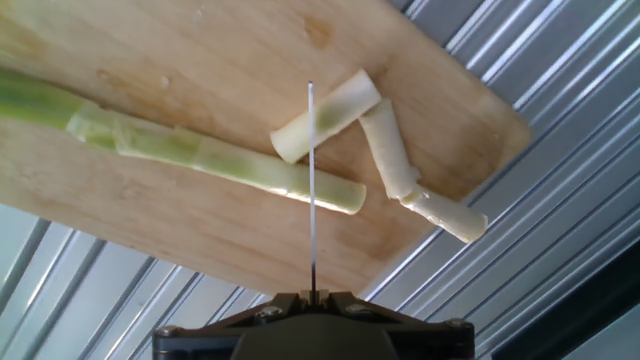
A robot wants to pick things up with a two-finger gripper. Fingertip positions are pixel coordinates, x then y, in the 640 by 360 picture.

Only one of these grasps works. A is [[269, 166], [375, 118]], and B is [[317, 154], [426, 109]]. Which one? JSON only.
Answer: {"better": "A", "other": "finger_hits_object"}

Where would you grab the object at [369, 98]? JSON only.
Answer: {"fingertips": [[262, 162], [374, 122]]}

